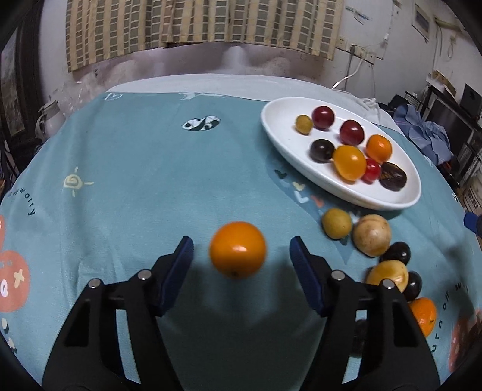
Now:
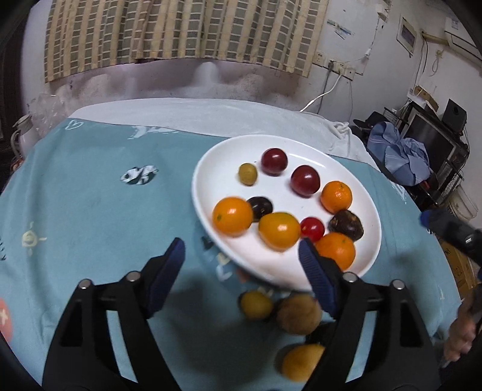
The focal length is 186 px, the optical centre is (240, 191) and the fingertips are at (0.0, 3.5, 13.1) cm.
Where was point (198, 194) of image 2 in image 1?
[271, 130]
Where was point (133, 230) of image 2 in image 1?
[203, 164]
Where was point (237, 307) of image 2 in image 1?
[319, 227]
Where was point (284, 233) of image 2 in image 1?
[356, 163]
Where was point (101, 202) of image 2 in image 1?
[160, 146]
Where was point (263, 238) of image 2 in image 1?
[338, 168]
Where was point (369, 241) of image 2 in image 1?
[411, 185]
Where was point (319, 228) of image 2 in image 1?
[377, 167]
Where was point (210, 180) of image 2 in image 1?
[274, 124]
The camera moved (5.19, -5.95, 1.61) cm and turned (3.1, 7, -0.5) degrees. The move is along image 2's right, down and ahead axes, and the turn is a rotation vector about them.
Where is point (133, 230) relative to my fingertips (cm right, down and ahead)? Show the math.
Match in image 1: (203, 164)
Lens distortion: too large to triangulate
Depth ~ 16.8 cm
Right of the camera ~ -11.3 cm
Down from the camera ~ 4.1 cm
From the fingertips = (right, down, depth) - fingertips = (-11.3, 4.1, 16.8) - (0.0, 3.5, 13.1) = (-11.3, 0.6, 3.7) cm
Between the fingers? no
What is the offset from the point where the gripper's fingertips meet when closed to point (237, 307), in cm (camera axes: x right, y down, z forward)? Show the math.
Match in image 1: (319, 227)
Lens distortion: too large to triangulate
Depth ~ 13.7 cm
Right of the camera ~ -0.2 cm
Down from the camera ~ 10.1 cm
From the fingertips = (right, down, depth) - fingertips = (-0.2, 10.1, 13.7) - (0.0, 3.5, 13.1) = (-0.2, 6.6, 0.6) cm
Between the fingers? no
